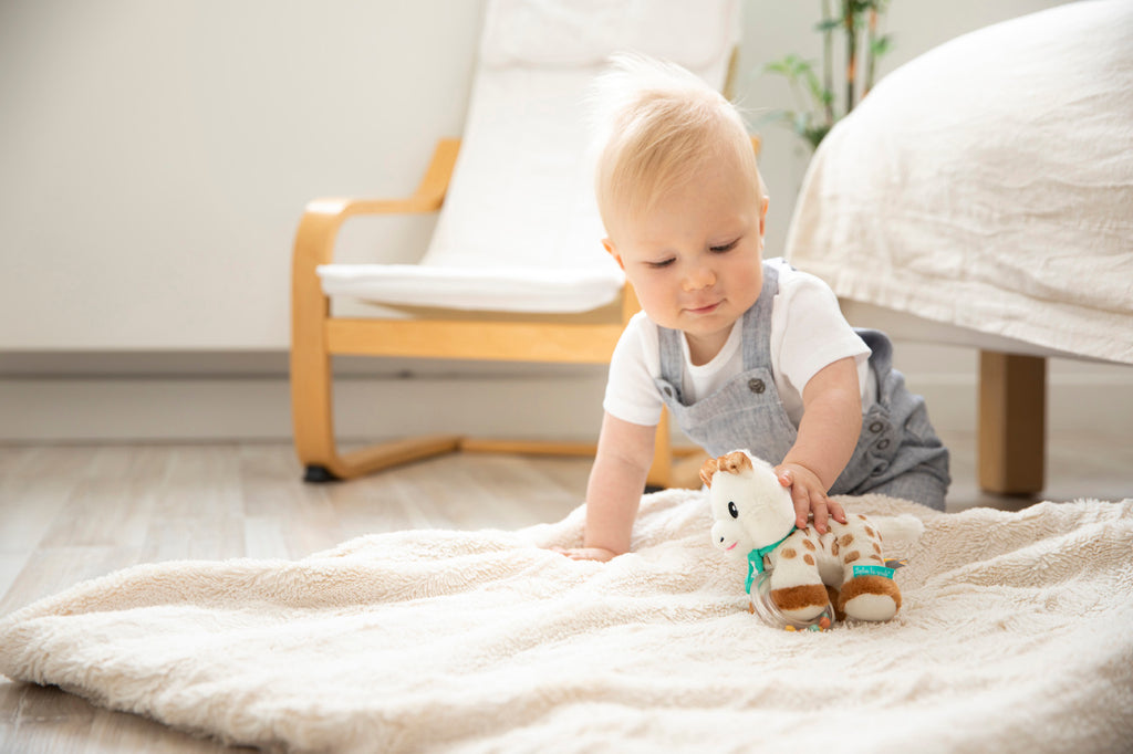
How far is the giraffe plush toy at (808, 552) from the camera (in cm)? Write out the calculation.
Endpoints: (712, 521), (901, 594)
Actual size ≈ 15.9 cm
Apparent size = √((901 - 712)² + (594 - 521)²) = 203 px
Focal length ≈ 1040 px
Distance = focal length · actual size / apparent size = 1040 · 15.9 / 203 = 81.5 cm
